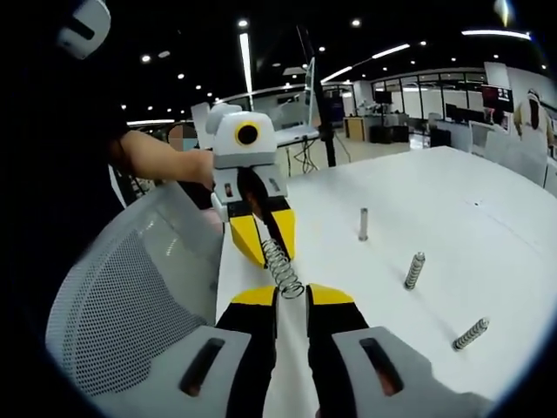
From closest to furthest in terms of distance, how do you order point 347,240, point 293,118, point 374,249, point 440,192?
point 374,249, point 347,240, point 440,192, point 293,118

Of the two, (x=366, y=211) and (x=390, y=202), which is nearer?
(x=366, y=211)

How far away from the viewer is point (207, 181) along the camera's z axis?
0.882 feet

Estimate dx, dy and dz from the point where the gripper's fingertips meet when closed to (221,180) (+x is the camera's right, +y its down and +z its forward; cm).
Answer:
(-7.6, -8.9, 7.2)

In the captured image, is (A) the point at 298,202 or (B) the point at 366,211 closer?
(B) the point at 366,211

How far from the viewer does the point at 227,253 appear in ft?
1.093

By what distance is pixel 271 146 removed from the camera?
0.212 metres

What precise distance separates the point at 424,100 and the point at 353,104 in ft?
8.014

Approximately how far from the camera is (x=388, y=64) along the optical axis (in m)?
3.805

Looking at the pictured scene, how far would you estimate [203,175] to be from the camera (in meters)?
0.272

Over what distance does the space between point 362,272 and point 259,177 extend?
0.192m

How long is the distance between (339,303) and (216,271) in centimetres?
28.7

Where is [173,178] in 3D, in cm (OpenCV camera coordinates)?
(-20.7, -5.0, 29.3)

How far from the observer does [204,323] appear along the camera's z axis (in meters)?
0.208

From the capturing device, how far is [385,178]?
513 mm

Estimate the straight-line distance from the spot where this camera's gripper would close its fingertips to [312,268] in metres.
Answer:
0.149

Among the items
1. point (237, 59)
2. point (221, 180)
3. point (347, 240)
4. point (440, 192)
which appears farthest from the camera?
point (237, 59)

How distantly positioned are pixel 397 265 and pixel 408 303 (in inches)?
2.77

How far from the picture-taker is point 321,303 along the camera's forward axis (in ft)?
0.277

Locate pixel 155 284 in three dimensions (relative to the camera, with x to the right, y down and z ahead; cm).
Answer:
(-17.4, 10.5, 18.4)

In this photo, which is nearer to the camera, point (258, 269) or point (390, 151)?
point (258, 269)

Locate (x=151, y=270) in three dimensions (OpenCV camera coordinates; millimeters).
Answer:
(-184, 89, 192)

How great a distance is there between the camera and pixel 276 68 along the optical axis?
13.881 feet

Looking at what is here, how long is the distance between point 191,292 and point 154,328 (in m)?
0.095

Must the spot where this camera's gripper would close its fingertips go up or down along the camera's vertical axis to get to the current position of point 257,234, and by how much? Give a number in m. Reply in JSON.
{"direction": "up", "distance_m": 0.037}

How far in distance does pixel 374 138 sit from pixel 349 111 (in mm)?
1458

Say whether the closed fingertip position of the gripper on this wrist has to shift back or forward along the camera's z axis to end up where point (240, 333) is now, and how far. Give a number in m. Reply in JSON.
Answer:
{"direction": "back", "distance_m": 0.068}
